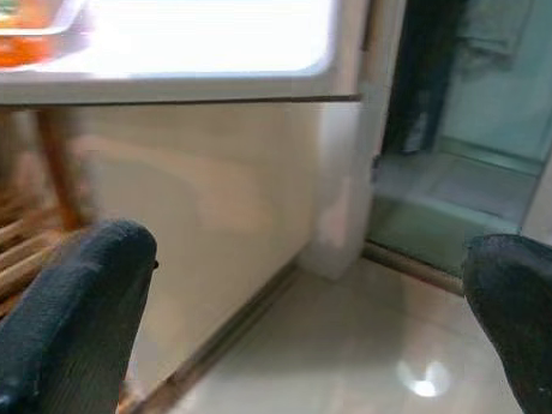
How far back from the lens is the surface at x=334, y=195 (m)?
approx. 1.060 m
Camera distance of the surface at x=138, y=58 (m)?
approx. 0.368 m
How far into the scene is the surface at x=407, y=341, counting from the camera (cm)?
approx. 103.0 cm
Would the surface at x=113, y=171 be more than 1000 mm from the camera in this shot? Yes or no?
no
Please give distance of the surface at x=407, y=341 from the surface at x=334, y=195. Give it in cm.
approx. 34.8 cm
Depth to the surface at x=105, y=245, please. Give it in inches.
approx. 3.2 in
